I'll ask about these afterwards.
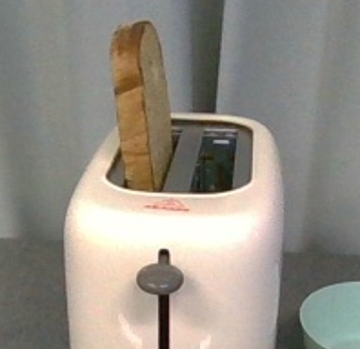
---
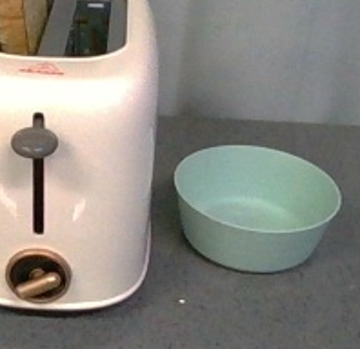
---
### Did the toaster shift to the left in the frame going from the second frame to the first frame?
no

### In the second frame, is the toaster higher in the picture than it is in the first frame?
yes

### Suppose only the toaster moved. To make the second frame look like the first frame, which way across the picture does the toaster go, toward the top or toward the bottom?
toward the bottom

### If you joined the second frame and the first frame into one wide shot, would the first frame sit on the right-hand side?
no

